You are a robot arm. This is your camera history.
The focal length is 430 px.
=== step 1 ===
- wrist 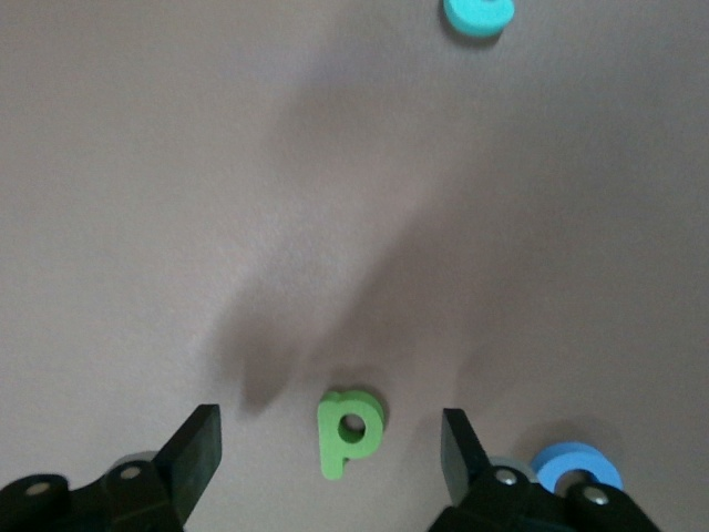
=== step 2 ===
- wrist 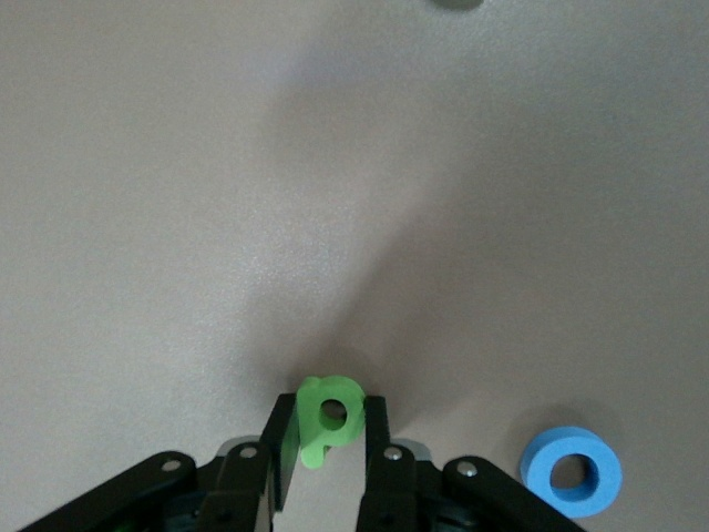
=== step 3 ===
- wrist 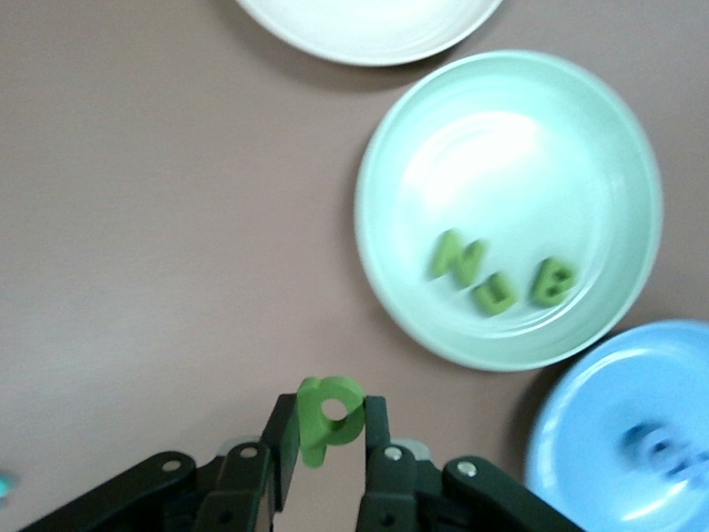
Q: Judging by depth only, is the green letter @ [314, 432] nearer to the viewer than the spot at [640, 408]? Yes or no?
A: yes
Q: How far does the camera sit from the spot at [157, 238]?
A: approximately 0.270 m
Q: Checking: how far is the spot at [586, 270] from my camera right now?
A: approximately 0.297 m
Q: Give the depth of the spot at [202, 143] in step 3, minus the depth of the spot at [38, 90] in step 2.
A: 0.123 m
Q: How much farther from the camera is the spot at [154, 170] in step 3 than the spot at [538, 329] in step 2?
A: 0.117 m
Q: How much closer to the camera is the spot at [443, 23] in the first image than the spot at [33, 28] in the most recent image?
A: 0.113 m
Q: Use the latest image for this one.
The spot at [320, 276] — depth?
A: approximately 0.283 m
